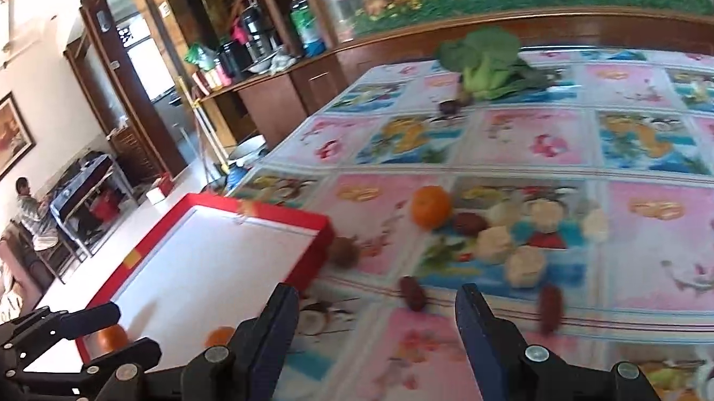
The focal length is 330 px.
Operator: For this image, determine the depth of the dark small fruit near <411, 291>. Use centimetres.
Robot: 20.0 centimetres
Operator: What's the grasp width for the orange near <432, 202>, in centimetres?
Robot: 3.1 centimetres
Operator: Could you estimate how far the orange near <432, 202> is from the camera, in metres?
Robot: 0.242 metres
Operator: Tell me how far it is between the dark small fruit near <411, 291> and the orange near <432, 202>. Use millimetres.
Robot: 73 millimetres
